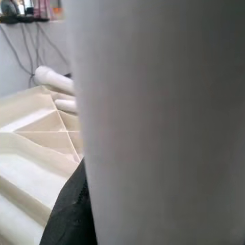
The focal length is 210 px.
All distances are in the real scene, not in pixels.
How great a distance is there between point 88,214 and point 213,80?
50mm

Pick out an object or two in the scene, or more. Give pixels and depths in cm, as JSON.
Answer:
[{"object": "leg", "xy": [182, 123], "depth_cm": 4.6}]

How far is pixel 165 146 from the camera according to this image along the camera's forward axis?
0.161ft

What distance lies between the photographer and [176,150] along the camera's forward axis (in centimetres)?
4.9

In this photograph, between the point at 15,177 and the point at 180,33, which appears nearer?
the point at 180,33

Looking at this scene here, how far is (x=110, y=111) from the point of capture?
51mm

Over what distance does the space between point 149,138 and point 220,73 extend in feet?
0.068

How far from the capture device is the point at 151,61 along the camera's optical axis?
1.71 inches

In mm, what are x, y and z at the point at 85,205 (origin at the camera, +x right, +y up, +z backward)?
(-11, -25, -63)

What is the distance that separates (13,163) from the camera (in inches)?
10.86

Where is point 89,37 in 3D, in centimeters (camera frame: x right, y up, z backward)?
(-0.7, 1.9, -4.7)

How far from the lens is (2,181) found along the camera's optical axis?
24.7 centimetres

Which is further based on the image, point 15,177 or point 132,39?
point 15,177

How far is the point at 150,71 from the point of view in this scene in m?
0.044

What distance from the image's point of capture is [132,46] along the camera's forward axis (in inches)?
1.71
